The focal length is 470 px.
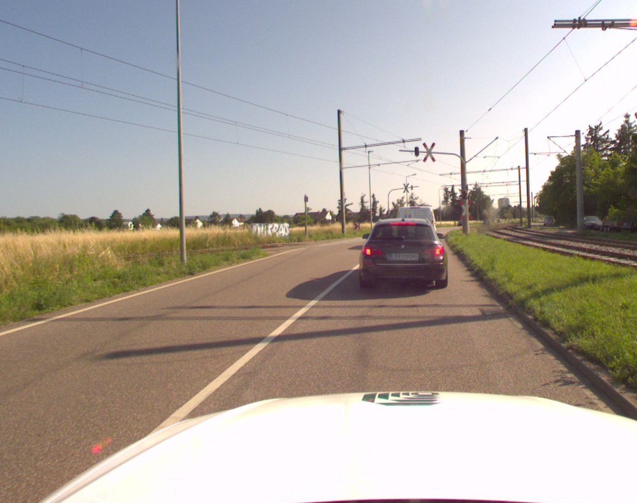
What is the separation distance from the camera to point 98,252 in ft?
42.3

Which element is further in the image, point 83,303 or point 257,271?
point 257,271

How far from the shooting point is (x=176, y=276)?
1266 cm

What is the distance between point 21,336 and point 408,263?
6.01 meters

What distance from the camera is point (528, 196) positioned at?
55.1m

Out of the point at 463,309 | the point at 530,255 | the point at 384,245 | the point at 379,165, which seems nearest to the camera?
the point at 463,309

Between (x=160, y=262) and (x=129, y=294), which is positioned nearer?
(x=129, y=294)

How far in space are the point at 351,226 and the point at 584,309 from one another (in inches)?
1686

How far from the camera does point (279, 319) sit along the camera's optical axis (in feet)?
23.8

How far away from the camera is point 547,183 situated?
61217mm

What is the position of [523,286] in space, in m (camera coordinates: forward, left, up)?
(7.98, -3.67, -0.63)

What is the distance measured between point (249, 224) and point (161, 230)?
279 inches

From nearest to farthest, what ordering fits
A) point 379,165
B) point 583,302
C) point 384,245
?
point 583,302
point 384,245
point 379,165

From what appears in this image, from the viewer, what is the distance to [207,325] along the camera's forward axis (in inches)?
282

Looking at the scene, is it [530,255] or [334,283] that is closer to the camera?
[334,283]

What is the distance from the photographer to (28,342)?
6.79m

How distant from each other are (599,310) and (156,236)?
22696 millimetres

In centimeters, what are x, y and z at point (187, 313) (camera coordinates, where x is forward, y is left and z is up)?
(803, 199, -94)

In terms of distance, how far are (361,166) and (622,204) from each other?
22.9m

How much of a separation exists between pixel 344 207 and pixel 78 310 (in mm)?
32246

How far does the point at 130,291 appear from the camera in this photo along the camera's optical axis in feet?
34.8

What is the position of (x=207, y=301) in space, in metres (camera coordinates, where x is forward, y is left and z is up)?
(9.16, 1.93, -0.88)

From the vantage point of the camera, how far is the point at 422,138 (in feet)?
94.8
